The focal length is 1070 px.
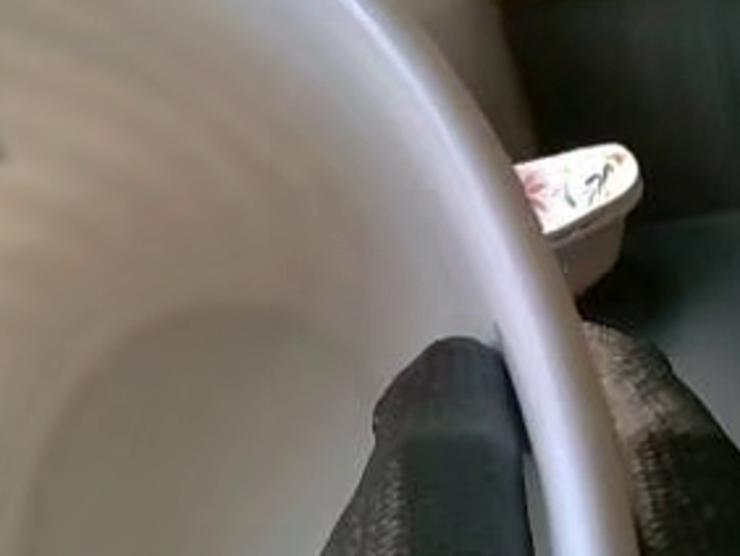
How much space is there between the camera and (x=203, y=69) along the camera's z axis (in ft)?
0.354

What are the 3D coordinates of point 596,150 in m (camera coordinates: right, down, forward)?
(0.134, -0.075, 0.621)

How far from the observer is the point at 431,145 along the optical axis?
0.219ft

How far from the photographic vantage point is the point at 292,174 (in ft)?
0.375

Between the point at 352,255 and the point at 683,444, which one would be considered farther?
the point at 352,255

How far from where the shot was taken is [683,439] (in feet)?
0.220

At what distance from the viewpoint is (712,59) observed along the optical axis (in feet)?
2.106

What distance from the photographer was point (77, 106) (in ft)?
0.396

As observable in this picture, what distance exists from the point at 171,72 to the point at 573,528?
69mm

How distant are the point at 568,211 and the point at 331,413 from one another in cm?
53.1

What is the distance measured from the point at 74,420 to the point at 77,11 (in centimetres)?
5.7

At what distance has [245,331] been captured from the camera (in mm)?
130

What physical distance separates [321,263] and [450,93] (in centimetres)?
5.4

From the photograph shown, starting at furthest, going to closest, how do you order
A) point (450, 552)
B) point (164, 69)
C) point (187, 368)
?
point (187, 368)
point (164, 69)
point (450, 552)

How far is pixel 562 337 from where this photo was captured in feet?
0.205

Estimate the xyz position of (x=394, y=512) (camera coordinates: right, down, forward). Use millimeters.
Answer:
(2, 14, 62)

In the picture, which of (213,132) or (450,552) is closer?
(450,552)

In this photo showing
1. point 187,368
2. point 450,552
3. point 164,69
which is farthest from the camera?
point 187,368

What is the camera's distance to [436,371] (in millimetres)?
72

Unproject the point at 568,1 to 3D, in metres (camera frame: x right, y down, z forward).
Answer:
(0.136, -0.188, 0.722)

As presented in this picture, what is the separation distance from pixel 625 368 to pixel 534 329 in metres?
0.015
